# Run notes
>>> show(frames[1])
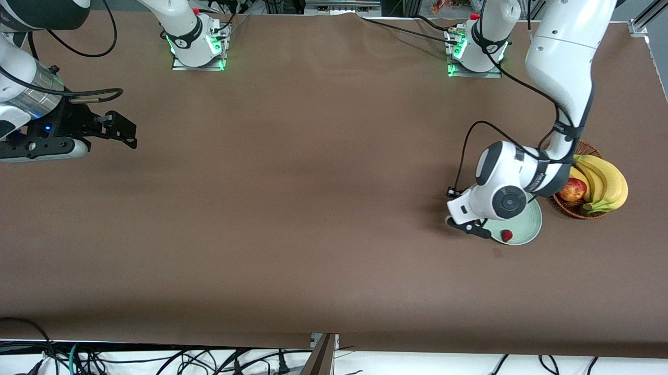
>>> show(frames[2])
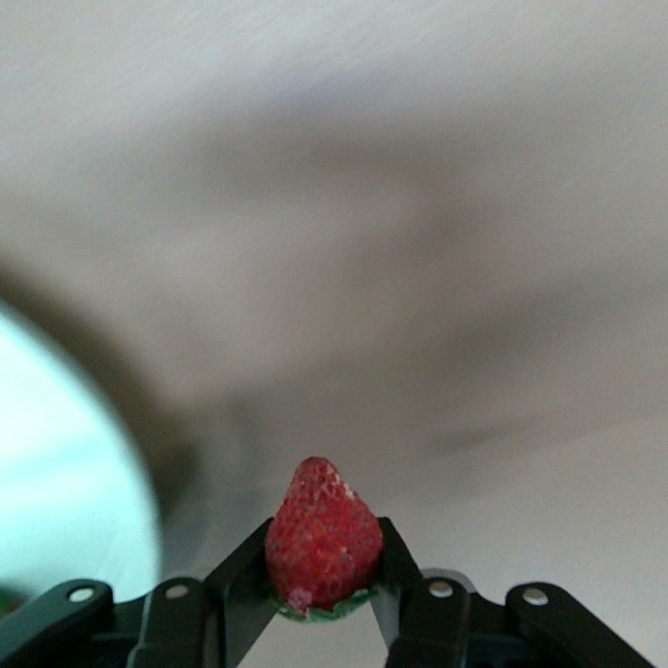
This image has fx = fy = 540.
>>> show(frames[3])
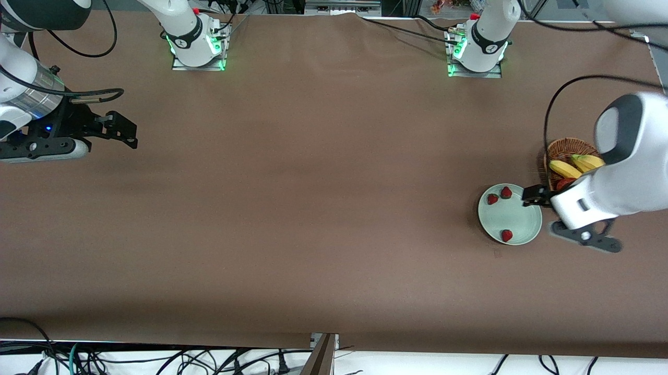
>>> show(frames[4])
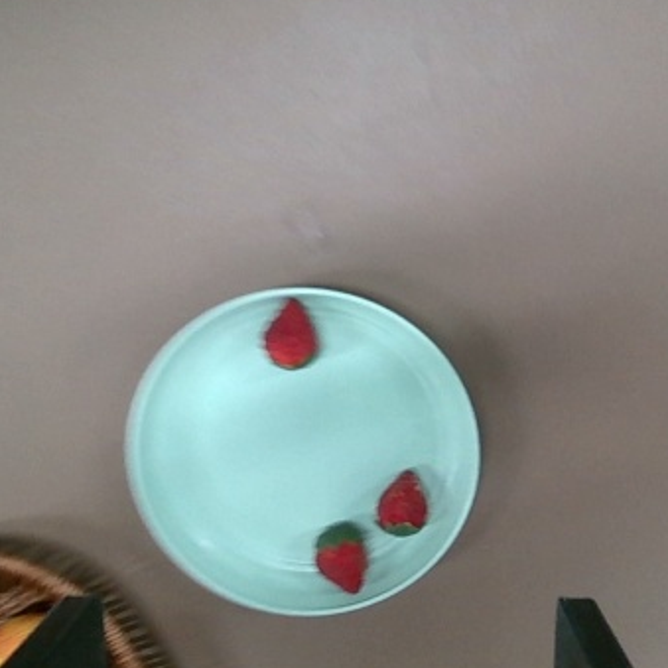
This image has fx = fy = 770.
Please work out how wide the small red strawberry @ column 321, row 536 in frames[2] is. 2.7 centimetres
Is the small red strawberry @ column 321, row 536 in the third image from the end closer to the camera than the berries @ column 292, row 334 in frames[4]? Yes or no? yes
